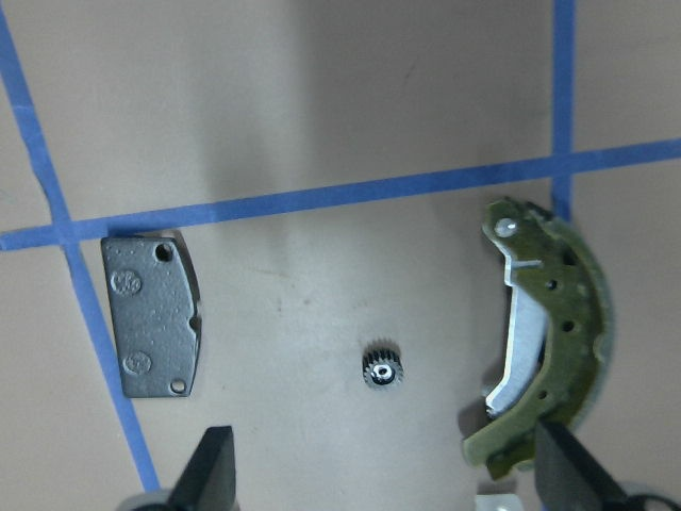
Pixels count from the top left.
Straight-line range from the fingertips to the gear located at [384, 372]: 11.1 centimetres.
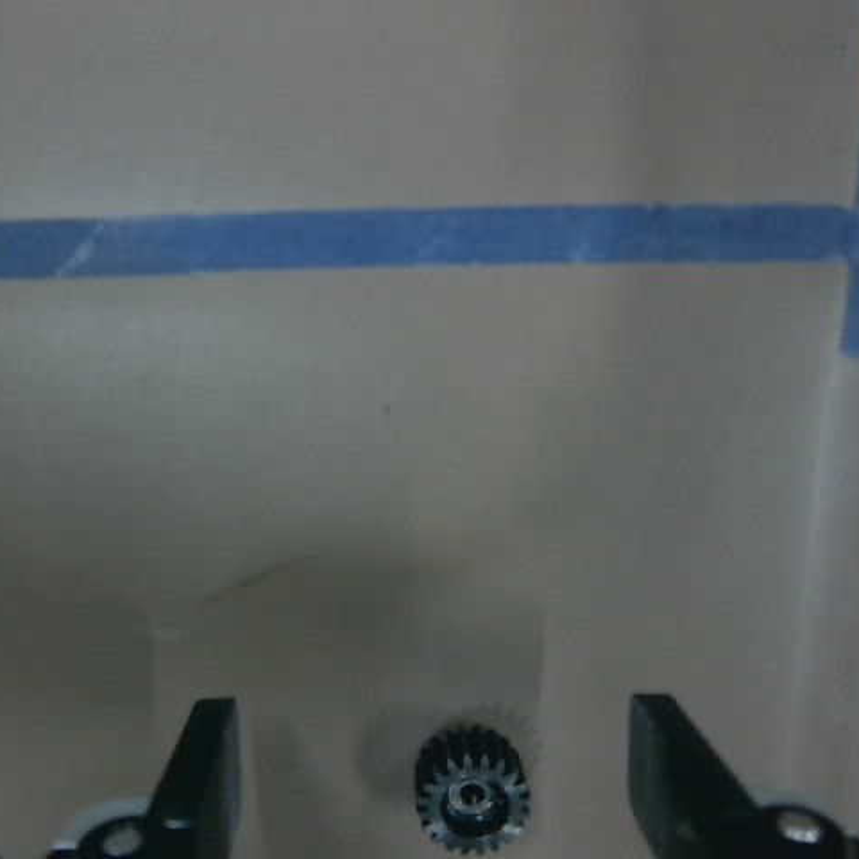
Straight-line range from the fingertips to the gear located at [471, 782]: 1.3 centimetres.
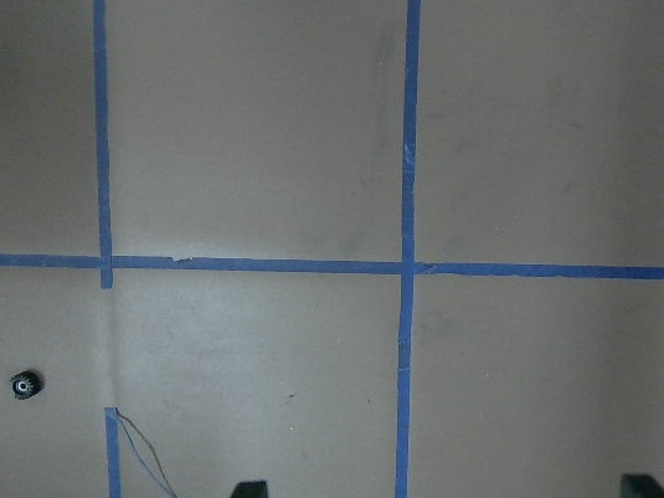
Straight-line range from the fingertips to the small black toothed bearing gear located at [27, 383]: 44.9 centimetres.
